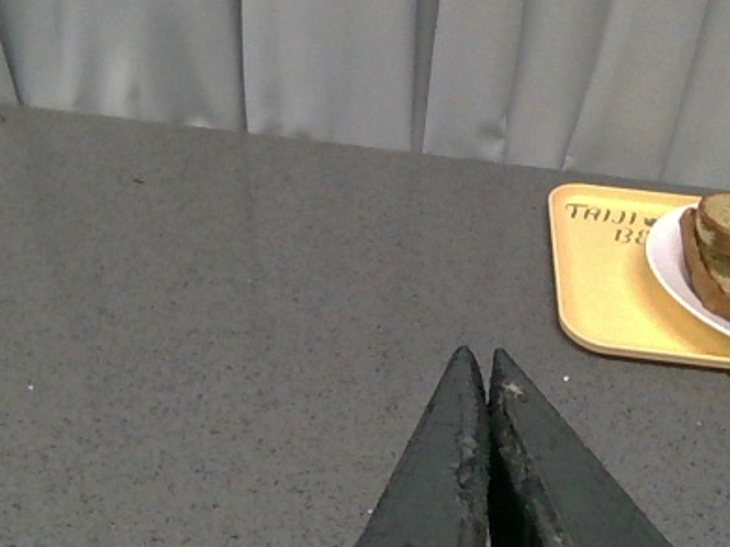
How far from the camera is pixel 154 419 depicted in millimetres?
460

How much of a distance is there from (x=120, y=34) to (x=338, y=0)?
234mm

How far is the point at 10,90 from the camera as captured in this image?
80.8cm

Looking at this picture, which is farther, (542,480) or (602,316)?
(602,316)

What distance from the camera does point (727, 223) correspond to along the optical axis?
517mm

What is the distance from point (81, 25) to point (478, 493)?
785 mm

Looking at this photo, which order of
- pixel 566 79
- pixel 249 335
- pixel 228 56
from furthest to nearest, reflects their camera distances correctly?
1. pixel 228 56
2. pixel 566 79
3. pixel 249 335

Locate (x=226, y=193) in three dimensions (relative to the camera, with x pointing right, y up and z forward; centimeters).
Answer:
(-12.5, 7.3, 68.1)

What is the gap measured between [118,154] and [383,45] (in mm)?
278

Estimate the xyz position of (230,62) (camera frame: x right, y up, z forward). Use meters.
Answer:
(-0.134, 0.211, 0.742)

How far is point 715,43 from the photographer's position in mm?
633

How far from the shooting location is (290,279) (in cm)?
57.9

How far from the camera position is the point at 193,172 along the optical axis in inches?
27.87

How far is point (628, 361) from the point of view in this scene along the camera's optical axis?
20.30 inches

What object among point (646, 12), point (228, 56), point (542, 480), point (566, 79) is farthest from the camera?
point (228, 56)

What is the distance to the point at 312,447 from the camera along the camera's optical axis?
445 millimetres

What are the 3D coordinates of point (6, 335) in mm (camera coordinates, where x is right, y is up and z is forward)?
(-243, -41, 519)

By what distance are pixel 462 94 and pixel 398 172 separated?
96mm

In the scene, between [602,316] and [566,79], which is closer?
[602,316]

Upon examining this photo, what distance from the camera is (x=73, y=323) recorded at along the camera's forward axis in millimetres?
529

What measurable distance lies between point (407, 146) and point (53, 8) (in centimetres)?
38.1

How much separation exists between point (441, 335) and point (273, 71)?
34.2 centimetres

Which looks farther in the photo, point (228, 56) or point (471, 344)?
point (228, 56)
